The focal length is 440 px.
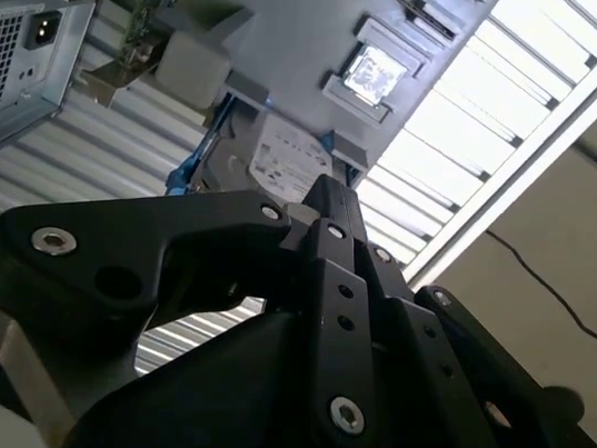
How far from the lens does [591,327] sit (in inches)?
60.20

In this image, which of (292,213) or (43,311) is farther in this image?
(292,213)

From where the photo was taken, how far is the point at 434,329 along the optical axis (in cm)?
9.3

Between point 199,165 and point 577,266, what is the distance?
150.1cm

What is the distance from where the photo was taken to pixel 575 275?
55.19 inches

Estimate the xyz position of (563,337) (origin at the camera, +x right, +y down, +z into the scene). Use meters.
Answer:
(0.978, 0.419, 1.581)

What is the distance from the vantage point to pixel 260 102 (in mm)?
316

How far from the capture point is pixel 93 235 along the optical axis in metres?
0.077

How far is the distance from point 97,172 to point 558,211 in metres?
1.268

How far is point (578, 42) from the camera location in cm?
32.0

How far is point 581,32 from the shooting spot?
12.44 inches

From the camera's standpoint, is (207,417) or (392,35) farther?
(392,35)

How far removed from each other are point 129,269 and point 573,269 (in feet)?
5.313

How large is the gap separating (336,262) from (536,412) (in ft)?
0.165

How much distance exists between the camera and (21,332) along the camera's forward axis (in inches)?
2.73

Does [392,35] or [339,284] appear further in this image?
[392,35]

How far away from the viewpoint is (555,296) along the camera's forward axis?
144.9 centimetres

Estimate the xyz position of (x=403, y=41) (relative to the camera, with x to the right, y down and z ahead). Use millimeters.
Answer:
(76, -132, 312)

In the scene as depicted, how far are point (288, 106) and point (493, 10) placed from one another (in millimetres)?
168

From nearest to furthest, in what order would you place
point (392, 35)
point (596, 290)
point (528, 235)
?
point (392, 35)
point (528, 235)
point (596, 290)

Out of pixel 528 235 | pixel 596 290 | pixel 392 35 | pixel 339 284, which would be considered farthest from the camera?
pixel 596 290

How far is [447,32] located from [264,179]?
166mm

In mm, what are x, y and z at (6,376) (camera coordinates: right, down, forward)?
(-49, 26, 76)
